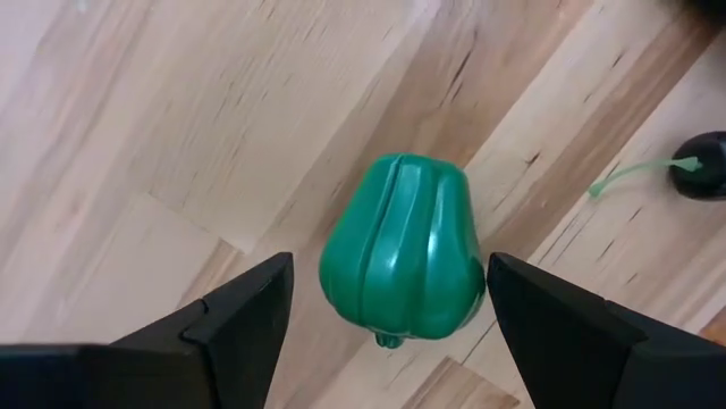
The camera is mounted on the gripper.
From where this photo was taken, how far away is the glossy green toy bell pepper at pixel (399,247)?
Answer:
96 millimetres
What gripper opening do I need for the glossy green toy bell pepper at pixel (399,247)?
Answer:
45 millimetres
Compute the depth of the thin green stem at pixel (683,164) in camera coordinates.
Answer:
127 millimetres
